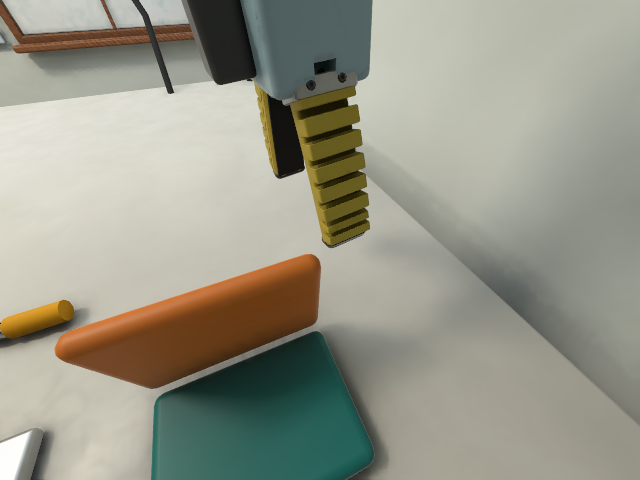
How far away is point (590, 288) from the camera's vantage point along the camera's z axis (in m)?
0.237

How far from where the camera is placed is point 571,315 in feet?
0.848

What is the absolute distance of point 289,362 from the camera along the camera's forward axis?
20.9 centimetres

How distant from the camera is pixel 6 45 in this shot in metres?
1.242

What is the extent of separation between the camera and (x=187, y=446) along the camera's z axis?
17.2 centimetres

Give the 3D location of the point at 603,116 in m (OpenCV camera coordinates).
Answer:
(0.217, -0.095, 0.197)

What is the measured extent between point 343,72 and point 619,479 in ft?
0.993

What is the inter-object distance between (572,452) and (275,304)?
230mm

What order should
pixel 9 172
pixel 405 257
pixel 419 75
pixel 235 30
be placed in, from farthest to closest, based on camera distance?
pixel 9 172 → pixel 419 75 → pixel 405 257 → pixel 235 30

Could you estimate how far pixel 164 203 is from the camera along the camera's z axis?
15.91 inches

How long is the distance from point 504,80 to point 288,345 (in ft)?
1.066

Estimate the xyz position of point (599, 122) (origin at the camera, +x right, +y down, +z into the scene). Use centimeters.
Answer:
(21.7, -9.1, 20.0)

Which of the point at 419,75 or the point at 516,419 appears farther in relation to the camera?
the point at 419,75

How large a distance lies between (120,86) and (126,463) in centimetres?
196.9

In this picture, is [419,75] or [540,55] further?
[419,75]

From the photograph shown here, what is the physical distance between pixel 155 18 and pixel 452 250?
1.884 meters

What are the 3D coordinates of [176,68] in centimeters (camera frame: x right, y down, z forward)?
(-86.0, -102.8, 154.0)

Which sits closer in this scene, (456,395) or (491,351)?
(456,395)

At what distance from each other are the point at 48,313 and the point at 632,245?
0.511 metres

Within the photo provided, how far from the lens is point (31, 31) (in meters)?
1.236

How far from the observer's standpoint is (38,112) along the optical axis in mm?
749

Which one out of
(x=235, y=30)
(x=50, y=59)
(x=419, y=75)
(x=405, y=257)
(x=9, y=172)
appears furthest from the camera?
(x=50, y=59)

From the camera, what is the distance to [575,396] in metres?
0.202
